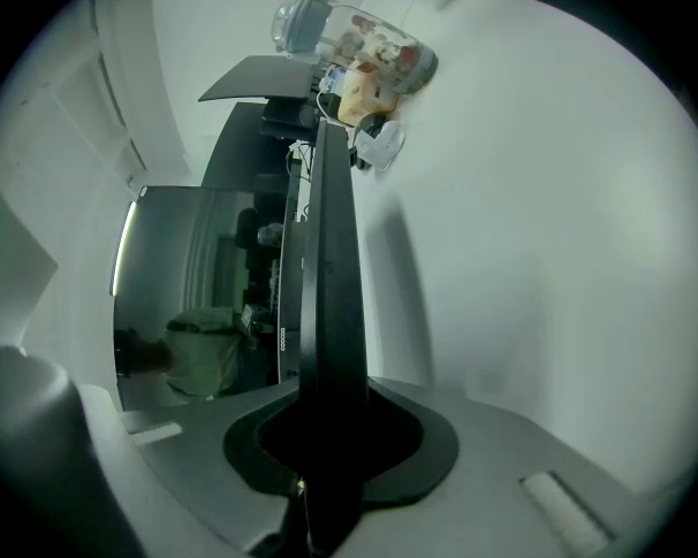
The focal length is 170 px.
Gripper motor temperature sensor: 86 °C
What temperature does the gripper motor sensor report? The gripper motor sensor reports a temperature of 86 °C.
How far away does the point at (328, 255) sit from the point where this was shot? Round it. Around 4 in.
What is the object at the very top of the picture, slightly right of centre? A clear container with a bluish-grey lid
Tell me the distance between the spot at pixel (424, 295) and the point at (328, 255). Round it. Around 4 in.
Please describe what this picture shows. A wide-angle view shows a pale work surface with dark monitors, one of which reflects a person, along with a clear container and several small items near the top.
